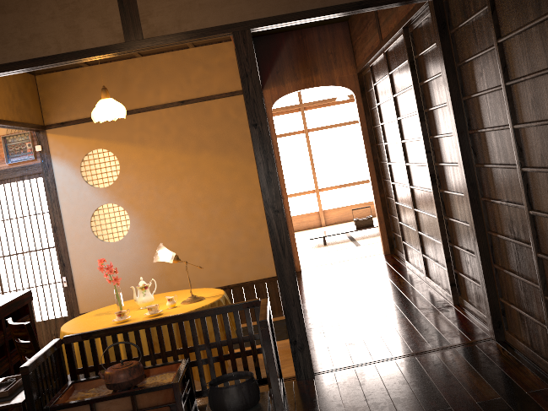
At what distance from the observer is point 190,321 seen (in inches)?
167

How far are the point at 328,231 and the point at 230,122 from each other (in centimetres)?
295

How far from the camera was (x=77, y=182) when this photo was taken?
8.13 meters

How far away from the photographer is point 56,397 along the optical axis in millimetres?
3781

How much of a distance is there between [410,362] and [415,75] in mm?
2070

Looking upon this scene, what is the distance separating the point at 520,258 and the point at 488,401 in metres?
0.74

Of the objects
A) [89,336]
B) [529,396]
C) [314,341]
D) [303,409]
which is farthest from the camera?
[314,341]

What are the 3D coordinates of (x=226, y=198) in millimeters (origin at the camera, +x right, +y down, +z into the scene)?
(-509, -77, 8140)

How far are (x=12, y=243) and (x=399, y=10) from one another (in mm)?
6744

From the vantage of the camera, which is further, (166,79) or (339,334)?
(166,79)

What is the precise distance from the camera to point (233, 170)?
8120 mm

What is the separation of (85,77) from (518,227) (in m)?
5.65

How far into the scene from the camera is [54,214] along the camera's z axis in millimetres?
8146

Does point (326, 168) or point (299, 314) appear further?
point (326, 168)

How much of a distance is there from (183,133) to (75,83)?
4.17 ft

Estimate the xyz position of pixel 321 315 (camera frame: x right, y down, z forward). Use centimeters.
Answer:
(37, 84, 585)

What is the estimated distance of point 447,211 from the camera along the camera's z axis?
5227mm

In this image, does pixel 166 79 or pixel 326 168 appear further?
pixel 326 168

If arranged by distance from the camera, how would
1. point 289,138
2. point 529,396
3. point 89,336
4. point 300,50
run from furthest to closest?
1. point 289,138
2. point 300,50
3. point 89,336
4. point 529,396

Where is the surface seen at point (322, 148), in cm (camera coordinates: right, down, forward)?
(109, -126, 1653)

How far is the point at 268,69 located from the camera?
805 cm

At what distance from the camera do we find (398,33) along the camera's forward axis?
539 centimetres

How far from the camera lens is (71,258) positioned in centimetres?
818
